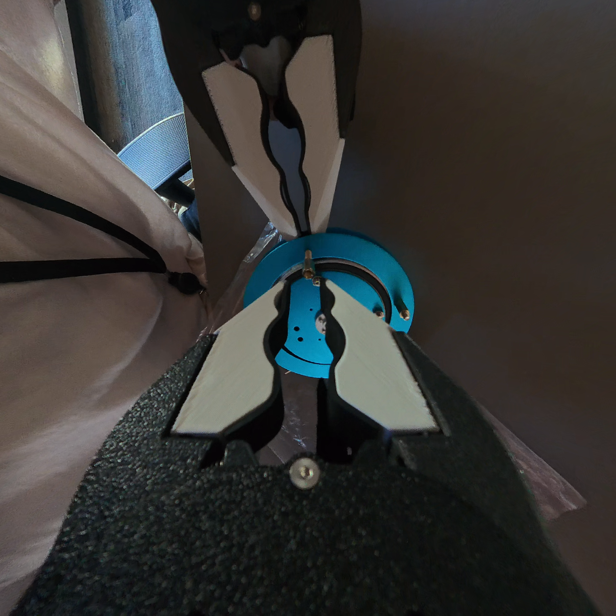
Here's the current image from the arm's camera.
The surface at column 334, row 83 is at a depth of 0.124 m.
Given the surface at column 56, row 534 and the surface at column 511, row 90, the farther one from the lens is the surface at column 56, row 534.
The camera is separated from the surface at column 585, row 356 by 0.167 m.
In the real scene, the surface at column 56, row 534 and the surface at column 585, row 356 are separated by 0.394 m, point to point.
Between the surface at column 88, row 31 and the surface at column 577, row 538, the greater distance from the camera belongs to the surface at column 88, row 31.
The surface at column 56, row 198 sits 0.221 m from the camera.
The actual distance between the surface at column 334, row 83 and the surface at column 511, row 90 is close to 0.131 m.
